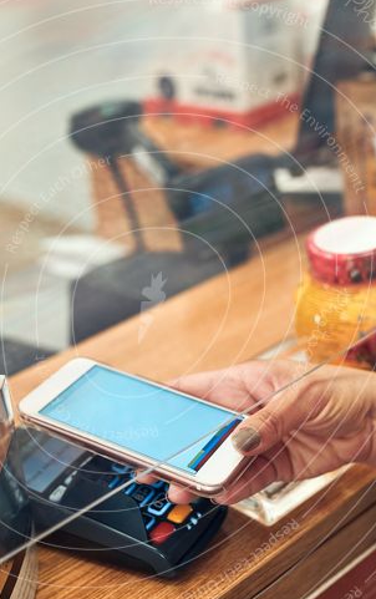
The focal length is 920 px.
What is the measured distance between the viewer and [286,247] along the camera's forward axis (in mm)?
861

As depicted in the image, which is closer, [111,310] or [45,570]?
[45,570]

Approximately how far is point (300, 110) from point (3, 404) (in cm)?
58

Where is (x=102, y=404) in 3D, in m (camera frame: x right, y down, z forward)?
(-0.05, 0.07, 0.58)

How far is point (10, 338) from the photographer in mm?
676

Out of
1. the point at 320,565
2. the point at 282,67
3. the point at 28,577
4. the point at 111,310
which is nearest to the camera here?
the point at 28,577

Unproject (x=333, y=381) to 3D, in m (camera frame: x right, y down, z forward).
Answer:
(0.10, 0.06, 0.64)

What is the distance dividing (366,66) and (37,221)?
42 cm

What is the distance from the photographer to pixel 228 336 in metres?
0.75

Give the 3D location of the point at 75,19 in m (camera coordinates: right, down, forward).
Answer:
(-0.09, -0.22, 0.74)

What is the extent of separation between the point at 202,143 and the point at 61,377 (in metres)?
0.39

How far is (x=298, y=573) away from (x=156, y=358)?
20cm

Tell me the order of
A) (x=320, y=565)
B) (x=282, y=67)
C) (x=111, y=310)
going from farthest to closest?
(x=282, y=67) > (x=111, y=310) > (x=320, y=565)

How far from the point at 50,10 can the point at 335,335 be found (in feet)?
1.11

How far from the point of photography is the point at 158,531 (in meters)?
0.54

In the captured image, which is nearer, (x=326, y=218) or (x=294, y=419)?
(x=294, y=419)

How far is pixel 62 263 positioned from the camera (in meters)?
0.76

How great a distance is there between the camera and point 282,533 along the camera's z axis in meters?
0.60

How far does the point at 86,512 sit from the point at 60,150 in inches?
12.4

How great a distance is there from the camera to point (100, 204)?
77cm

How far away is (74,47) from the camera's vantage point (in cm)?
74

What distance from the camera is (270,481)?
0.61 metres

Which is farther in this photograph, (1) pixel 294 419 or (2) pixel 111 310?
(2) pixel 111 310
